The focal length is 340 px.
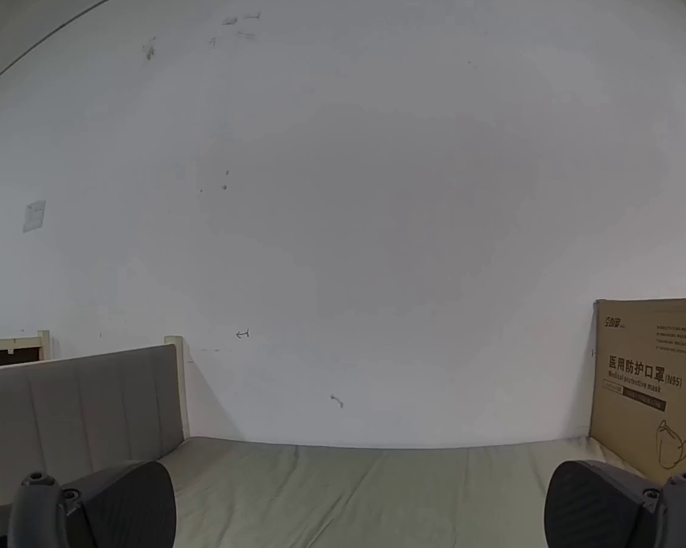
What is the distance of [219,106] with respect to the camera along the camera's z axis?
1281 mm

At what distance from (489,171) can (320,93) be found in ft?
2.275

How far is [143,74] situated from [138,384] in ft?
4.911

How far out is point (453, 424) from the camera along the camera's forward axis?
3.375 feet

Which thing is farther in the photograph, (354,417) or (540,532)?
(354,417)

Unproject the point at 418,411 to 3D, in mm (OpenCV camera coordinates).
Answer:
(247, 451, 1052)

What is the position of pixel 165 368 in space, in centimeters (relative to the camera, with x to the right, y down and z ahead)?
(-61.9, 31.4, 105.9)

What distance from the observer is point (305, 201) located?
3.880 ft

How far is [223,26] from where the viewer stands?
1.348 metres

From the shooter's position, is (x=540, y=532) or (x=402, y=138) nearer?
(x=540, y=532)

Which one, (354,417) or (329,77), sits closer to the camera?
(354,417)

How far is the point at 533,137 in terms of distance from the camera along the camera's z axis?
1.086 m

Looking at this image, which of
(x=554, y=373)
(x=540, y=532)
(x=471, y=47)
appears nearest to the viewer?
(x=540, y=532)

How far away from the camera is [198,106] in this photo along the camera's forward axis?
129.9cm

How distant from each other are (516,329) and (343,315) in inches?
22.94

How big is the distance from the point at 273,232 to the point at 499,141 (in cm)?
87.3

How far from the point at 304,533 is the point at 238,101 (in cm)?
147.1

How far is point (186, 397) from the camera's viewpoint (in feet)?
3.832

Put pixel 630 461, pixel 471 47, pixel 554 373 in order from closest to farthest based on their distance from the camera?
1. pixel 630 461
2. pixel 554 373
3. pixel 471 47

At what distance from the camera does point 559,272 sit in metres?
1.032

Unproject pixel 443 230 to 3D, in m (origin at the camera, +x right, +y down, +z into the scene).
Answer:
(0.334, -0.149, 1.106)

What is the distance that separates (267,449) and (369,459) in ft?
1.147

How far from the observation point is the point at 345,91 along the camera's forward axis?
120.8 centimetres
